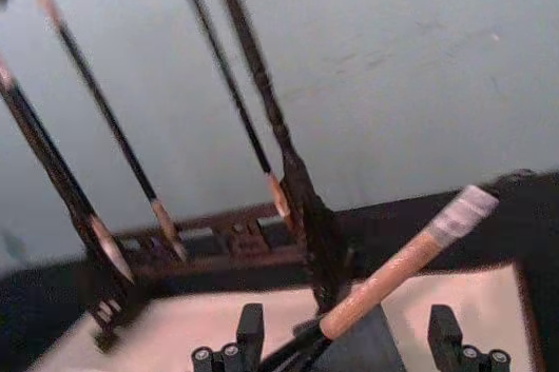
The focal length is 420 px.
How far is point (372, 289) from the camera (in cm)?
21.6
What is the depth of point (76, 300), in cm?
57.4
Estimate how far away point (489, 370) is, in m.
0.133
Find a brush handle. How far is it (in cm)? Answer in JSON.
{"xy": [474, 203], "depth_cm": 19.2}
